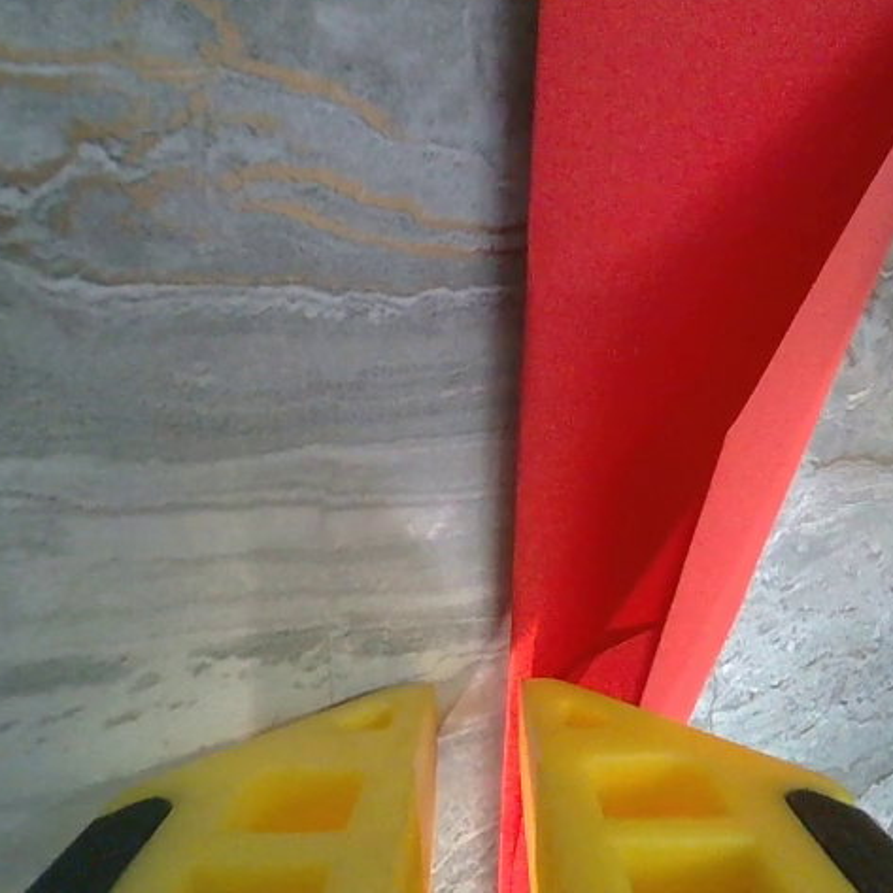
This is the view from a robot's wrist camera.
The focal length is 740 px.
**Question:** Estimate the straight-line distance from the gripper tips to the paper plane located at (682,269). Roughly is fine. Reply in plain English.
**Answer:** 64 millimeters, roughly.

